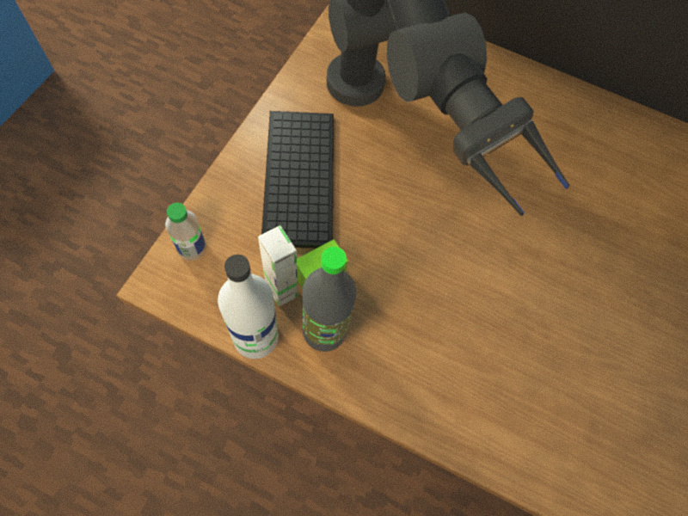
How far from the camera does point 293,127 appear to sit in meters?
1.098

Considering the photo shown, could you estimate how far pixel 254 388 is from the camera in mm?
1528

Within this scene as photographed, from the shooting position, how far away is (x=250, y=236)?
1.012 m

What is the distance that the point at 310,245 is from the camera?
999 mm

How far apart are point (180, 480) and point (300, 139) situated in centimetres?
93.2

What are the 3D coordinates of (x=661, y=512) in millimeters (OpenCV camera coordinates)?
(497, 399, 863)

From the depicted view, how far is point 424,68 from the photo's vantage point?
70.3cm

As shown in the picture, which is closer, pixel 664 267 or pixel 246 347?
pixel 246 347

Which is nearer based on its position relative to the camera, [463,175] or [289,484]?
[463,175]

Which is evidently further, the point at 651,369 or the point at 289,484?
the point at 289,484

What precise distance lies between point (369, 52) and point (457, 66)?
1.287ft

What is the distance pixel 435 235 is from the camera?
1040mm

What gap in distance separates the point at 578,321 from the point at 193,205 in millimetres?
733

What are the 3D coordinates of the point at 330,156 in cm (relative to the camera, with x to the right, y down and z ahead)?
(-2.6, -19.8, 107.9)

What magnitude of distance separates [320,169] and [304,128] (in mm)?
101

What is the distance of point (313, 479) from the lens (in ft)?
4.729

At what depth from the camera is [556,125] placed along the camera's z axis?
46.00 inches
